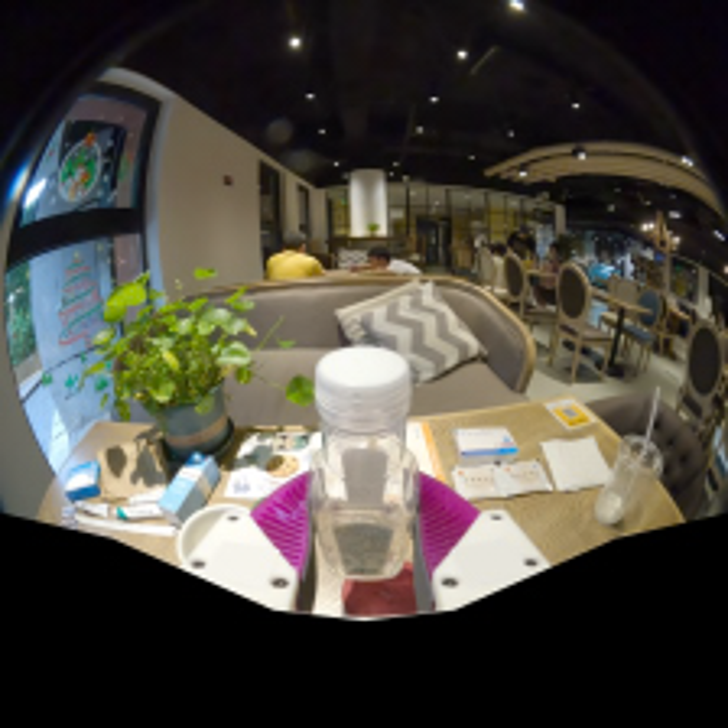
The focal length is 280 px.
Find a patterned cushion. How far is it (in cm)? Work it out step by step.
Location: (420, 326)
Opposite edges: (393, 299), (447, 368)
Apparent span = sqrt((447 - 393)^2 + (368 - 299)^2) = 88 px
Actual span ≈ 37.2 cm
Distance = focal length * actual span / apparent span = 280 * 37.2 / 88 = 118.4 cm
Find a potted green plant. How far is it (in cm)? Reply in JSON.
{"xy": [170, 359], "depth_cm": 28.8}
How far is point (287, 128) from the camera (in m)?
2.534
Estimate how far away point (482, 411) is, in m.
0.506
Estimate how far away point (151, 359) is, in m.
0.296
